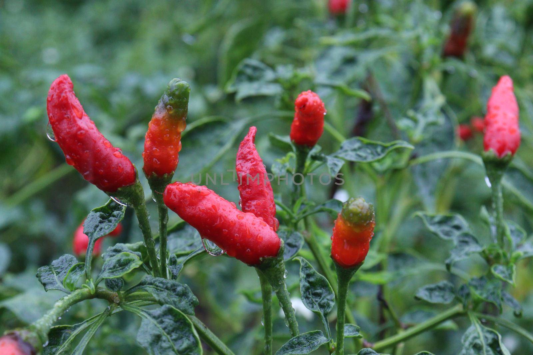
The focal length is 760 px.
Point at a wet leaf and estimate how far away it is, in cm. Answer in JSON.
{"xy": [437, 292], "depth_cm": 26.1}
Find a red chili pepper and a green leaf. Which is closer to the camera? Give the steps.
Red chili pepper: at (86, 141), depth ≈ 20.7 cm
Green leaf: at (368, 149), depth ≈ 25.2 cm
Depths: 20.7 < 25.2
Closer to the camera: red chili pepper
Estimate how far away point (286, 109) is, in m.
0.33
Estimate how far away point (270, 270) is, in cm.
21.8
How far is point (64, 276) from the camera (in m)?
0.22
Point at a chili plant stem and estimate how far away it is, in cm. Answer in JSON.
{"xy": [65, 305], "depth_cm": 20.0}
